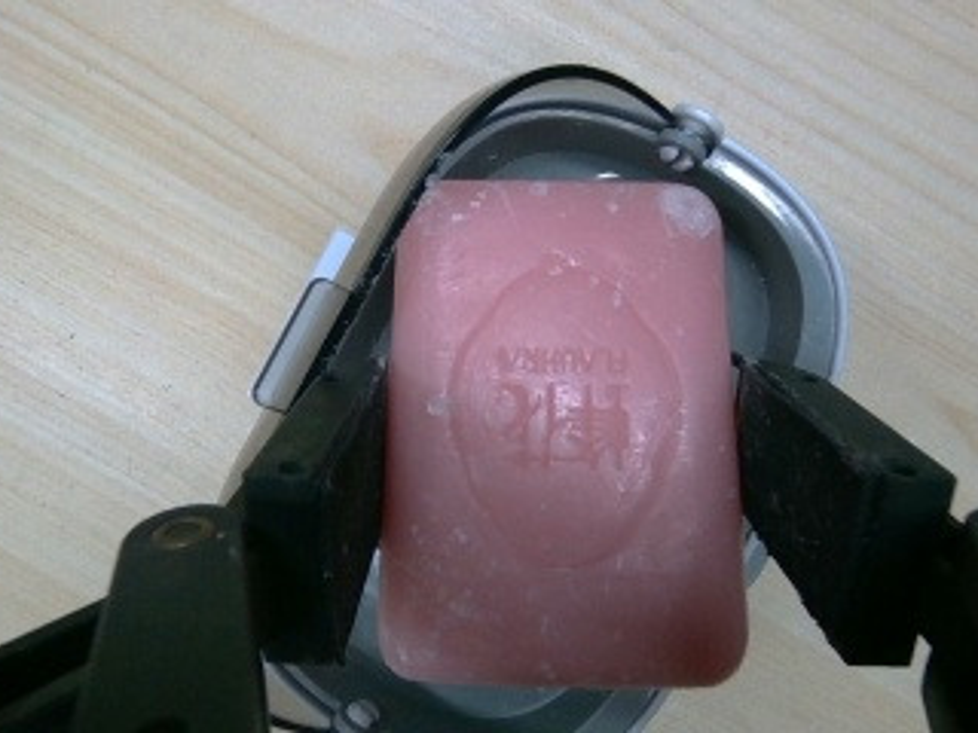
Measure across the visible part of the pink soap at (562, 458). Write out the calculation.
Real size ≈ 6.2 cm
Endpoints: (562, 184), (562, 682)
Apparent size = 682 − 184 = 498 px
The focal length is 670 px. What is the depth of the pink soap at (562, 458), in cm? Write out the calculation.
Distance = focal length × real size / apparent size = 670 × 6.2 / 498 = 8.3 cm
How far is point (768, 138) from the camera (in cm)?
16.4
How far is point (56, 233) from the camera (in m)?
0.162
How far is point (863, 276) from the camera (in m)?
0.166
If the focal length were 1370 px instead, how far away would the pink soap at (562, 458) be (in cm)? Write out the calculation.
Distance = focal length × real size / apparent size = 1370 × 6.2 / 498 = 17.1 cm
